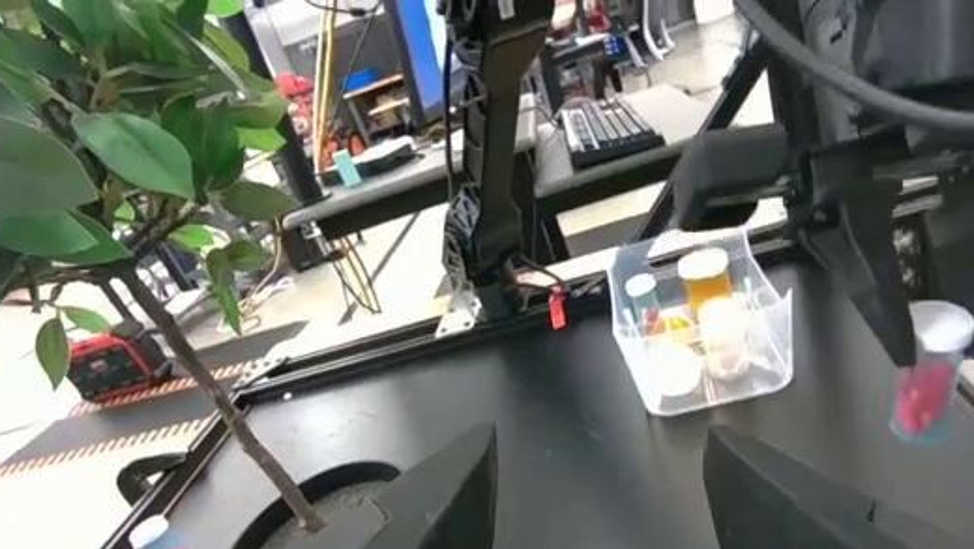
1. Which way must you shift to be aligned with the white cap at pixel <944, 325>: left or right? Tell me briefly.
My answer: right.
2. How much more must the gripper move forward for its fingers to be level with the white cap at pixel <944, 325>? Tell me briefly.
Around 13.9 centimeters forward.
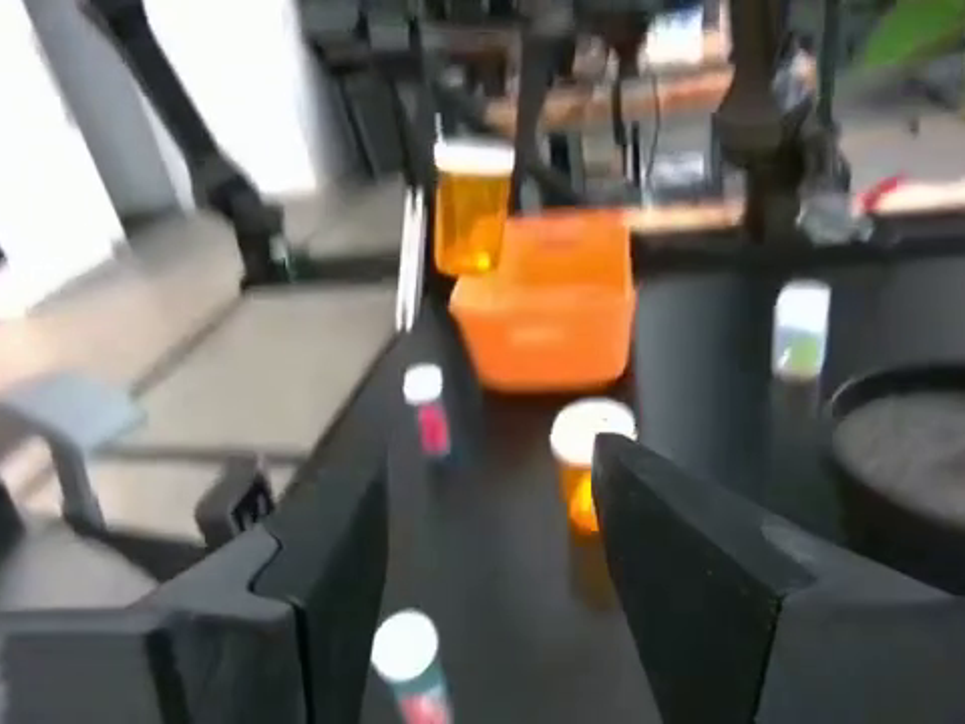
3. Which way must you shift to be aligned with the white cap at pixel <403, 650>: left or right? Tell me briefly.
My answer: left.
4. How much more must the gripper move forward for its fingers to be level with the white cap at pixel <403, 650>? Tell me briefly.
Around 10.7 centimeters forward.
